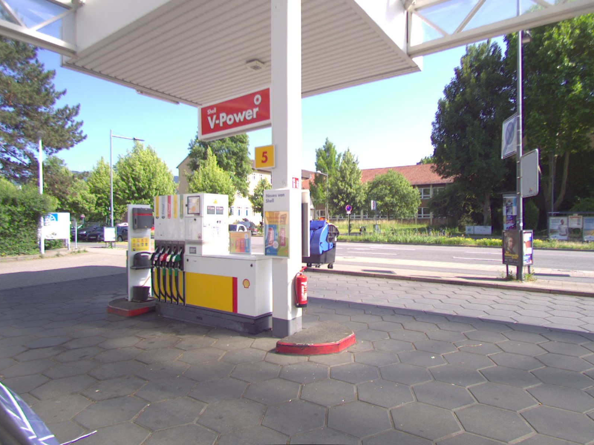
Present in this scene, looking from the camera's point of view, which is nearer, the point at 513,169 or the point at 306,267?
the point at 306,267

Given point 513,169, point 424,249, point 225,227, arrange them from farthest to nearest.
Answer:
1. point 513,169
2. point 424,249
3. point 225,227

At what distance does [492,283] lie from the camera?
26.7 ft

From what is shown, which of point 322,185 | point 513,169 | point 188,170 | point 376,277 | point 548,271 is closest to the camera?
point 376,277

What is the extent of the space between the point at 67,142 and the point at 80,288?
66.1 ft

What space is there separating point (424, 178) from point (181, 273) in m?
71.8

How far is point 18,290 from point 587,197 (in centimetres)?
4684

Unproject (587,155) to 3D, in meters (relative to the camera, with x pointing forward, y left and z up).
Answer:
(38.05, -30.69, 6.86)

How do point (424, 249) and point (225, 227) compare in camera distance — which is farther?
point (424, 249)

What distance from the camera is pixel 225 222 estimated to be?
5.89 metres

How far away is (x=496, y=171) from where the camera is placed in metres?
34.1

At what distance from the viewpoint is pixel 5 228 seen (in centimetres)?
1635

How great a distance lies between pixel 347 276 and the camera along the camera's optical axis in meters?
10.2

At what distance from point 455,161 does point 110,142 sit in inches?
1163

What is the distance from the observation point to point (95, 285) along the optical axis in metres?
9.64

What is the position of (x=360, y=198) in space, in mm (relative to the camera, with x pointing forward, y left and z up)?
(36240, -6283, 2243)

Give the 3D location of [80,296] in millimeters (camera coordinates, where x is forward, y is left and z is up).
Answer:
(8131, 4640, -1550)

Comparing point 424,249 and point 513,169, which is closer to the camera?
point 424,249

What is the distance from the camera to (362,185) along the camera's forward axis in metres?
37.1

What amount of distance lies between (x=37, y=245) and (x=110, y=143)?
28.5 ft

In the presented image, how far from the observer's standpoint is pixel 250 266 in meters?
4.93

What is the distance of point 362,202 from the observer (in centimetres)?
3665

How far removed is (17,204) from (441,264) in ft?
59.6
